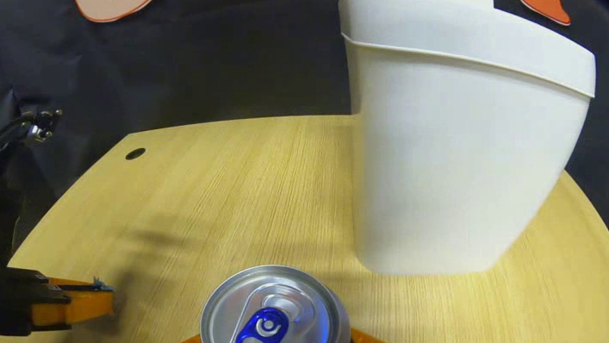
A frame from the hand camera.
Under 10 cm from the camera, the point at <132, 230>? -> No
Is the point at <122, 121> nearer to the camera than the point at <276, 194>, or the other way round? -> The point at <276, 194>
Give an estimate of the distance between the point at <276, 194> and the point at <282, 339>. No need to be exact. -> 24 cm
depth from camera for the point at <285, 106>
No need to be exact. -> 51 cm
